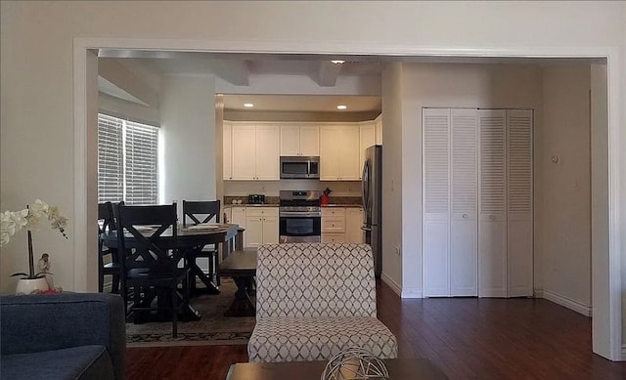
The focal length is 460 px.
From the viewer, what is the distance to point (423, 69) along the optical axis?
484 centimetres

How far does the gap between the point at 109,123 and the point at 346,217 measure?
4.44 metres

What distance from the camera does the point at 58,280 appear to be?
2.73m

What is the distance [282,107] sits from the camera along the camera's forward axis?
816 cm

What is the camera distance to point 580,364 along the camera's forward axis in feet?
9.87

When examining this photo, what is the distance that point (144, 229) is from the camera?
420 cm

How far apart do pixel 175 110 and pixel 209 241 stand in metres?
2.92

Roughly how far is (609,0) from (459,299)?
3.03m

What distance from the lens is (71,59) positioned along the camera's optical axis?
108 inches

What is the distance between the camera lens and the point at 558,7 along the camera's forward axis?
9.73 feet

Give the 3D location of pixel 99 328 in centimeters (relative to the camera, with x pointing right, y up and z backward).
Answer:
(-92, -60, -198)

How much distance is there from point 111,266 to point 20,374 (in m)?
2.35

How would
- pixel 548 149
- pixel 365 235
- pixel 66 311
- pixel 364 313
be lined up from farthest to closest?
1. pixel 365 235
2. pixel 548 149
3. pixel 364 313
4. pixel 66 311

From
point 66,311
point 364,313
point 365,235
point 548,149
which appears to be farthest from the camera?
point 365,235

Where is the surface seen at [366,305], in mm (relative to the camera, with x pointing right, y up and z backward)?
(308, -666, -2645)

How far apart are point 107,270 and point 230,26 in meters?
2.30

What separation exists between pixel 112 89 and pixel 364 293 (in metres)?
3.81

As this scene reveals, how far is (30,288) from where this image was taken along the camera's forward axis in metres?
2.29

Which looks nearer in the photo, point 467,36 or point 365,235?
point 467,36

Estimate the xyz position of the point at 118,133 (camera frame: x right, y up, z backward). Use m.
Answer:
(-2.32, 0.68, -5.46)

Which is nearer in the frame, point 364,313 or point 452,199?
point 364,313

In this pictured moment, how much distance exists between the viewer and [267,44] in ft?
9.34

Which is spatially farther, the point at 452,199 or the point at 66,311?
the point at 452,199
